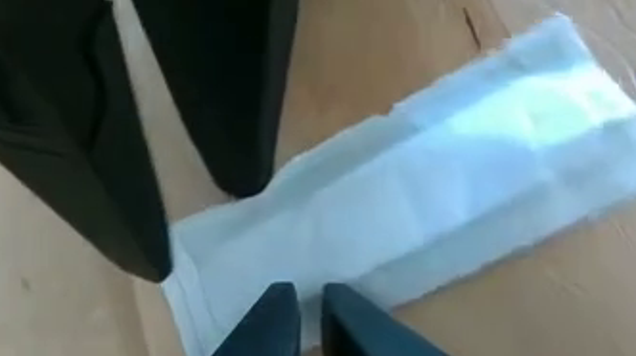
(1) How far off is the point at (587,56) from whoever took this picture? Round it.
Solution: 11 centimeters.
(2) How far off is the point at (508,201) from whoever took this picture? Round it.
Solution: 11 centimeters.
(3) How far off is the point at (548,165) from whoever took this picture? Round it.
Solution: 11 centimeters.
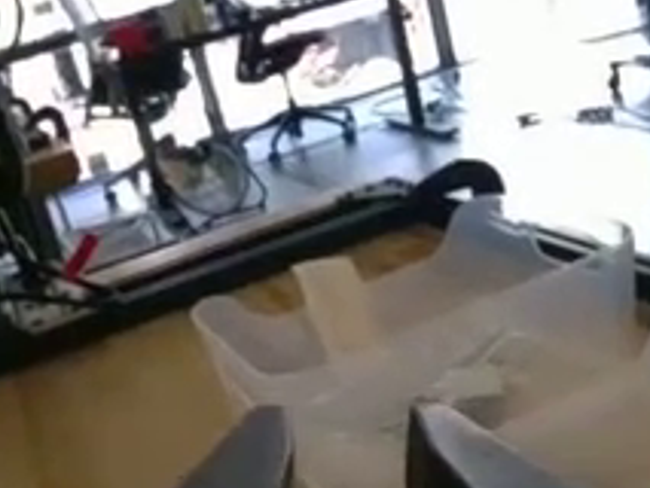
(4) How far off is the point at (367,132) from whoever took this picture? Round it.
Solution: 492 centimeters.
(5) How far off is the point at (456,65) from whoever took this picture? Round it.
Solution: 494 centimeters.
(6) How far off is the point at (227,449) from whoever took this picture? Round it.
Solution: 9 centimeters.
